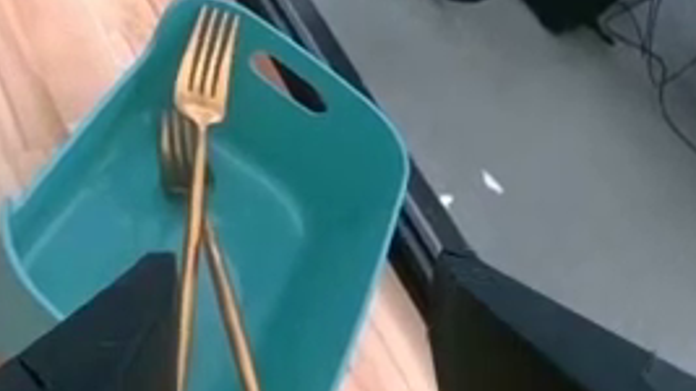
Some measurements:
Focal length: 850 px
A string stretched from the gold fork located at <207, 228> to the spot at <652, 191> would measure two hundred twenty-three centimetres.
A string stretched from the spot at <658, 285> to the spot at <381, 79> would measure eighty-six centimetres.
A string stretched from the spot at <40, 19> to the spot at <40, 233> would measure fourteen centimetres.
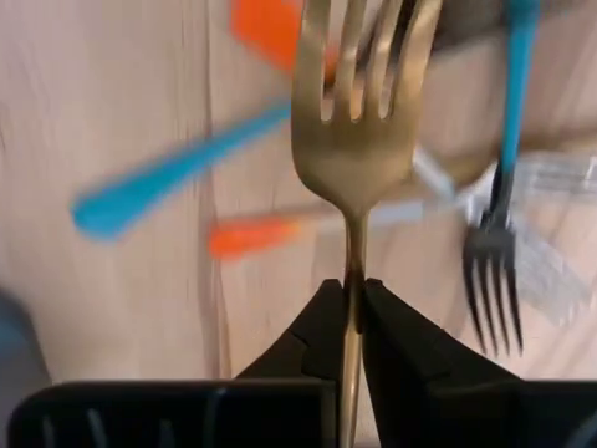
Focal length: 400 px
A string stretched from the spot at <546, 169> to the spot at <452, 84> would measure six centimetres.
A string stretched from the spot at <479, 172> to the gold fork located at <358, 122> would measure ten centimetres.
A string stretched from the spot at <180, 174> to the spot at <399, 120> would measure ten centimetres.
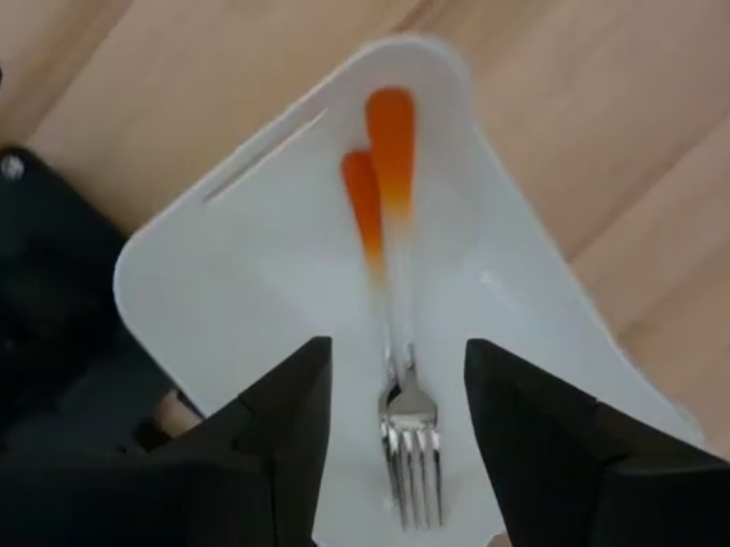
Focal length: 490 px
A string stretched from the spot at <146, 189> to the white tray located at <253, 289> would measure seven centimetres.
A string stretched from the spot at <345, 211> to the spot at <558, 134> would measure eleven centimetres.
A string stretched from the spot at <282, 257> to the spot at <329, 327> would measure four centimetres.
